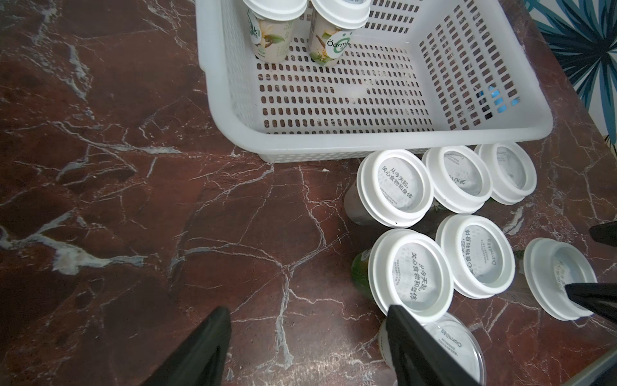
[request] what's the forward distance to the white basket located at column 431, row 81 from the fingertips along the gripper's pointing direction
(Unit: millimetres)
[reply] roughly 316 mm
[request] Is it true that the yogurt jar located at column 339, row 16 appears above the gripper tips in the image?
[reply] yes
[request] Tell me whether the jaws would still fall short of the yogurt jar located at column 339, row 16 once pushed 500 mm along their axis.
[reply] no
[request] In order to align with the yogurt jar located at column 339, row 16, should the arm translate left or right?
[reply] right
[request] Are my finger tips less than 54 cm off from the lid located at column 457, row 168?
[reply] yes
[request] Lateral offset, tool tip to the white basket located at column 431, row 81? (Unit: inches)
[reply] right: 7.7 in
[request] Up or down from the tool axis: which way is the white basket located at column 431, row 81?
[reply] up
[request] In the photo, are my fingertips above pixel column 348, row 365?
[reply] yes
